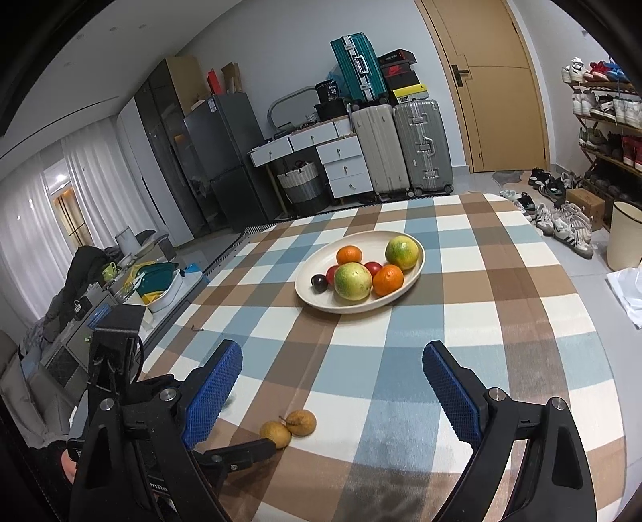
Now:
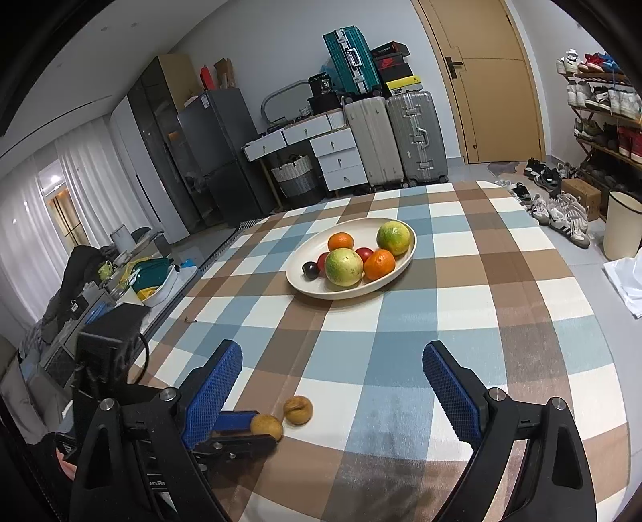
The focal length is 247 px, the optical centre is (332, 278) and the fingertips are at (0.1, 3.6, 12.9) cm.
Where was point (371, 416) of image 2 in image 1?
[379, 430]
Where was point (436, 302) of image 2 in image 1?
[443, 318]
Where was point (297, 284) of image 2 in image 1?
[305, 296]
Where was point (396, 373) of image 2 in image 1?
[403, 388]
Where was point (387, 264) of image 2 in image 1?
[396, 279]
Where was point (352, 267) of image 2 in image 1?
[361, 282]
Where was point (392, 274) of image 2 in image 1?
[400, 290]
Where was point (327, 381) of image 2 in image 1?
[336, 395]
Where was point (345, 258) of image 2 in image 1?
[354, 273]
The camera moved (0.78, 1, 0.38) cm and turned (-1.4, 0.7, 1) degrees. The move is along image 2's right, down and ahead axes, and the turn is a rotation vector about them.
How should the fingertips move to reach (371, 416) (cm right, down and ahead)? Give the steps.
In image 1: (379, 430)
Lens distortion: too large to triangulate
Estimated depth ≈ 18.1 cm
Right of the camera ≈ 3.3 cm
Down from the camera ≈ 11.5 cm
Offset = (right, down, depth) − fingertips = (3.3, 11.5, 18.1) − (0.1, 3.6, 12.9) = (3.2, 7.9, 5.2) cm
Would the fingertips close on that exact spot? no
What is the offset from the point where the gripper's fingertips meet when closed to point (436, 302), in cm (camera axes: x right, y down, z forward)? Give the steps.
In image 1: (443, 318)
Lens distortion: small
Corrected for the turn = (443, 318) rotated by (1.4, -0.7, -1) degrees = (440, 310)
Parallax in y = 310 − 302 = 8 px, too small to triangulate
Estimated depth ≈ 25.8 cm
Right of the camera ≈ 11.6 cm
Down from the camera ≈ 2.6 cm
Offset = (right, down, depth) − fingertips = (11.6, 2.6, 25.8) − (0.1, 3.6, 12.9) = (11.5, -1.0, 12.9) cm
Would the fingertips close on that exact spot? no
